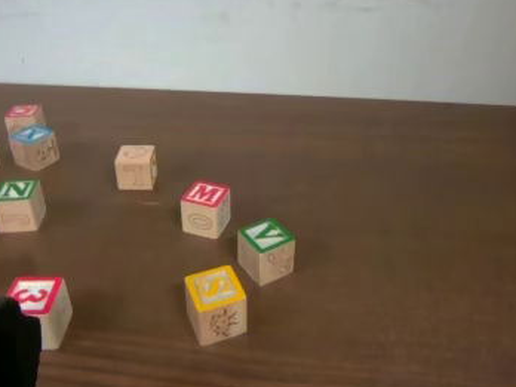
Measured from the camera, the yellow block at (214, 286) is 29.0 centimetres away.
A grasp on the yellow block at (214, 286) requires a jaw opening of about 2.9 centimetres.
